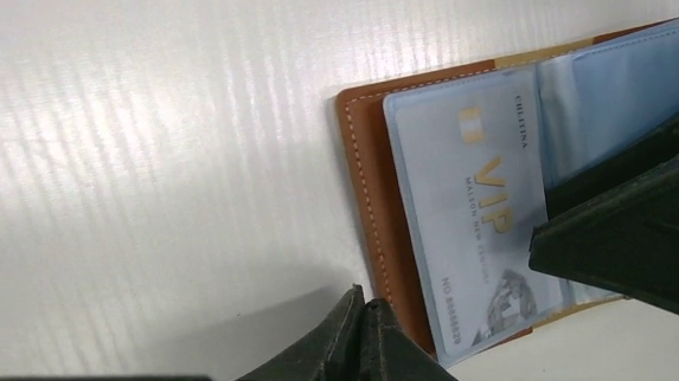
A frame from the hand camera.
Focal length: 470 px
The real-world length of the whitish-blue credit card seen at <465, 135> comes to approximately 9.3 centimetres.
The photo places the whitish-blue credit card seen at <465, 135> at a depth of 15.5 centimetres.
